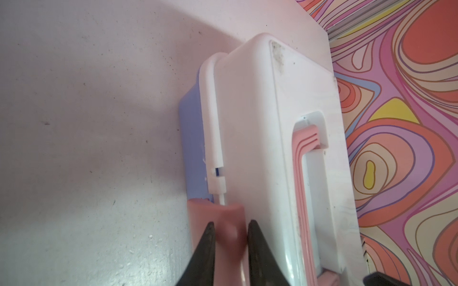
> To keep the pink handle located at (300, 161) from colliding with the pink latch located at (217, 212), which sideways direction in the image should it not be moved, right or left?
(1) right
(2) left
(2) left
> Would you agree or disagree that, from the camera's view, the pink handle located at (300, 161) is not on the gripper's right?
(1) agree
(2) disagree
(2) disagree
